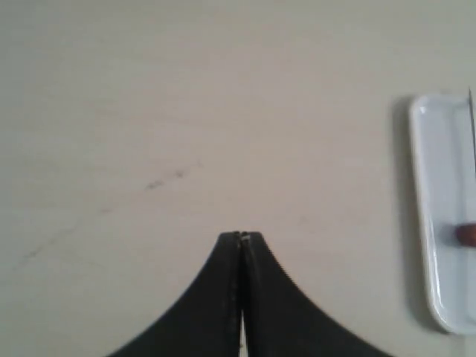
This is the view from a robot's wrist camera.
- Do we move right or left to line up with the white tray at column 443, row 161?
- Right.
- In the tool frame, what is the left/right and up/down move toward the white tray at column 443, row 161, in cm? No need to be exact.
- 23 cm right, then 7 cm down.
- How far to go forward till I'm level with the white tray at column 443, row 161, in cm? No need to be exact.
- 29 cm.
